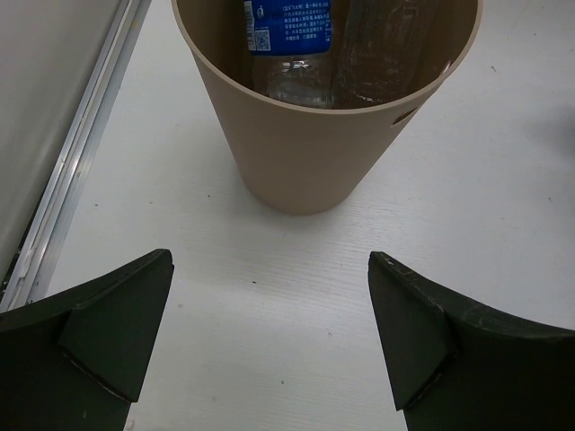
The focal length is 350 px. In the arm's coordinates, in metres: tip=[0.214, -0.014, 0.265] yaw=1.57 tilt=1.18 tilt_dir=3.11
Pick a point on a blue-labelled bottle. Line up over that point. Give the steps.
Blue-labelled bottle: at (288, 31)
Where the gripper would land: (266, 301)
Gap right in the picture ≈ 0.012 m
Gap up in the picture ≈ 0.160 m
Picture right, in the arm's axes = (cos(yaw), sin(yaw)) = (cos(1.57), sin(1.57)) = (0.001, 1.000)
Picture up, in the arm's axes = (-sin(yaw), cos(yaw)) = (-1.000, 0.001)
Move = gap right × picture right + gap up × picture up = 0.012 × (0.001, 1.000) + 0.160 × (-1.000, 0.001) = (-0.160, 0.012) m
Goal = tip + move = (0.214, -0.014) + (-0.160, 0.012) = (0.054, -0.002) m
Length of the move = √((-0.160)² + 0.012²) = 0.160 m
Lined up before the move (within 0.02 m)? 0.160 ≥ 0.02, so no
